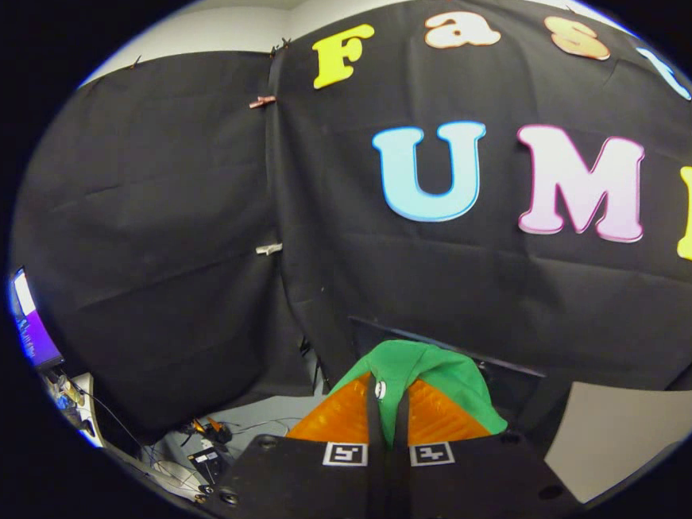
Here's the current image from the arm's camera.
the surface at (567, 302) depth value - 50.2 centimetres
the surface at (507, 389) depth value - 30.1 centimetres
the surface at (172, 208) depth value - 80.2 centimetres
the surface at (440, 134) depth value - 60.9 centimetres
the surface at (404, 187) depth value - 72.9 centimetres
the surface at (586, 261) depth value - 44.9 centimetres
